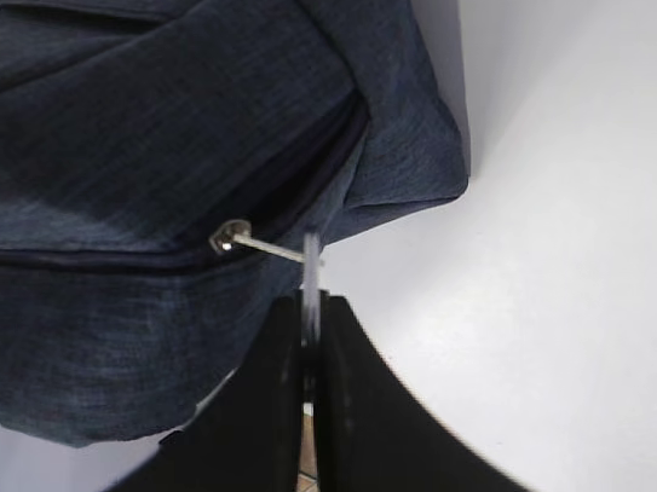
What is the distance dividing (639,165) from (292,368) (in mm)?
169

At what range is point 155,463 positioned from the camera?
67 mm

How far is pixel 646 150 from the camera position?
0.671ft

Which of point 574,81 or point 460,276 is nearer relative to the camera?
point 574,81

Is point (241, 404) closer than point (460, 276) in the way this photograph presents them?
Yes

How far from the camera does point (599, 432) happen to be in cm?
26.9

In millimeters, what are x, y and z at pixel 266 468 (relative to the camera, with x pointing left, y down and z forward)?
(7, 24, 66)

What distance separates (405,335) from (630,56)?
183mm

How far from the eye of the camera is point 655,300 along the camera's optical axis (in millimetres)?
226

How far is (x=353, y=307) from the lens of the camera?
348 mm

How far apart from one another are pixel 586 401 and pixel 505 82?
0.143m

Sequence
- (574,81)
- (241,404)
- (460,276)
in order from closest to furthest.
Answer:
(241,404), (574,81), (460,276)

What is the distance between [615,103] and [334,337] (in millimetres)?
158

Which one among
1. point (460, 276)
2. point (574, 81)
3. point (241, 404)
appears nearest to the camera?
point (241, 404)

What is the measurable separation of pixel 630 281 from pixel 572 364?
52 mm

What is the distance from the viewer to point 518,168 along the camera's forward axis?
0.786 feet

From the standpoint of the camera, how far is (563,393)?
0.274 metres

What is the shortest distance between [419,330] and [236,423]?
25.2 centimetres

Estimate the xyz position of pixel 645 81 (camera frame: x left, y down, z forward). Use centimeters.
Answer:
(-10.3, -5.4, 19.5)

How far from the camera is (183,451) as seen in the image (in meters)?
0.069

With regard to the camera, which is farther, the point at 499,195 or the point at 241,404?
the point at 499,195

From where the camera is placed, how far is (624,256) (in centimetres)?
22.6

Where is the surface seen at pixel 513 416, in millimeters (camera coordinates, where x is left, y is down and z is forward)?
(-90, 83, 300)
